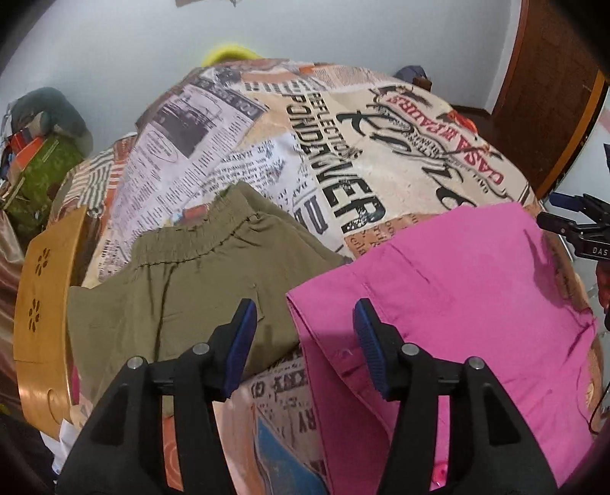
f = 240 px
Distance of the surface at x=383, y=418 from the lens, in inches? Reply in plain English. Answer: The distance between the lens and the surface at x=383, y=418 is 3.5 in.
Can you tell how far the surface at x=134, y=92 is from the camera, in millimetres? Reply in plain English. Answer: The surface at x=134, y=92 sits 759 mm from the camera.
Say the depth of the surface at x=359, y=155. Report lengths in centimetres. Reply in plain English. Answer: In camera coordinates, the surface at x=359, y=155 has a depth of 25.7 cm.
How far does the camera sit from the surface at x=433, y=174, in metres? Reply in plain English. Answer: In camera coordinates, the surface at x=433, y=174 has a depth of 0.236 m.
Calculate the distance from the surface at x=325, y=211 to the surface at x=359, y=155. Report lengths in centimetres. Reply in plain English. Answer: The actual distance between the surface at x=325, y=211 and the surface at x=359, y=155 is close to 10.0 cm.
